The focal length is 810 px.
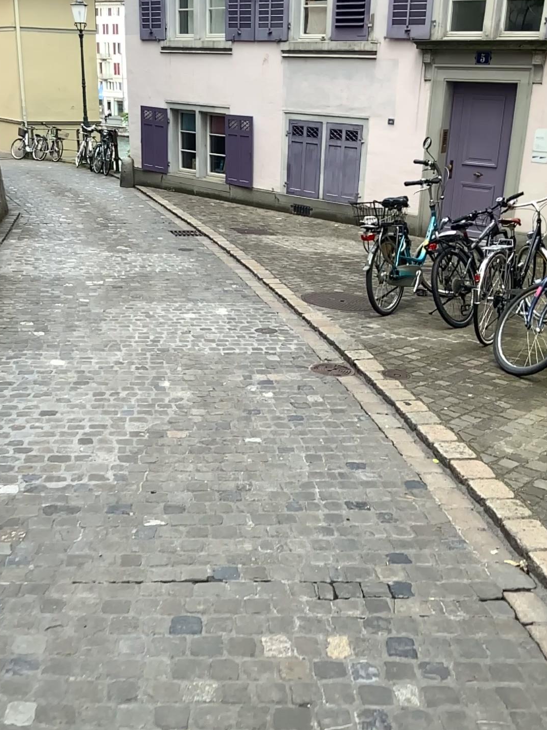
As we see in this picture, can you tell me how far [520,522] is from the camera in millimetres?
3270

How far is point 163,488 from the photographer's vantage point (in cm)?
349

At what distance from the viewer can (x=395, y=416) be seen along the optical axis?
452 centimetres

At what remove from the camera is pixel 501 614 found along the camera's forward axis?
270cm

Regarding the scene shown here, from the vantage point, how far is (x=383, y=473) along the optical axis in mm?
3803

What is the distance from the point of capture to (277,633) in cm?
252

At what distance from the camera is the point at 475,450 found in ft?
13.2

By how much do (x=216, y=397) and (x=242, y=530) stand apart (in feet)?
5.22

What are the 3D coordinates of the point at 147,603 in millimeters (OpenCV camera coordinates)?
(-411, 779, 2640)

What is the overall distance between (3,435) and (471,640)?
95.9 inches

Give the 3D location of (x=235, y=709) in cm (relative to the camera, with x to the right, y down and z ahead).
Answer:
(-10, 93, 217)

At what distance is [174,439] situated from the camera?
13.2 feet

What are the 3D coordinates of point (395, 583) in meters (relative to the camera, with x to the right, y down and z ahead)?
(0.43, 0.78, 2.86)

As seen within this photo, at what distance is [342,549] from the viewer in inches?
121
